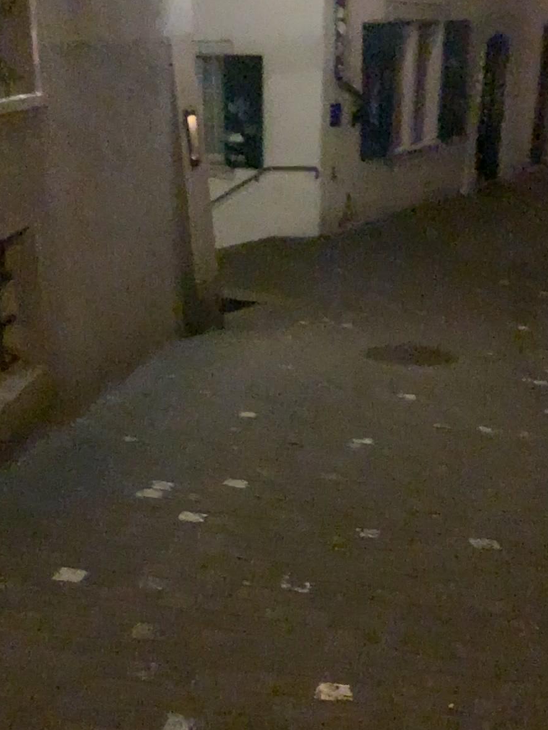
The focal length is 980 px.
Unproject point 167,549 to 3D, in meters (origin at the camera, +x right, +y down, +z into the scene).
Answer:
(-0.38, 0.66, 3.46)

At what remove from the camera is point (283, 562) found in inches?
134

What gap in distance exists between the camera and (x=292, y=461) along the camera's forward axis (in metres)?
4.51

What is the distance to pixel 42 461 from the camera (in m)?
4.33

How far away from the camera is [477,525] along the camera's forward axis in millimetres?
3857

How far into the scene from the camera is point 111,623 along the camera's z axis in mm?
2903

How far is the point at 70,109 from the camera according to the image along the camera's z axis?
5.01 m

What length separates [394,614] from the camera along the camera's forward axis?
308 cm

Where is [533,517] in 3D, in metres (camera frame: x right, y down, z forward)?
(1.06, 0.62, 3.98)

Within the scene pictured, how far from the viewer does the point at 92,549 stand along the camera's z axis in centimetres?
342

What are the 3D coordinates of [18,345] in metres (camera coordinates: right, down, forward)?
(-1.23, -0.09, 4.72)

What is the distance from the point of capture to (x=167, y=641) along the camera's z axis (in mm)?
2815
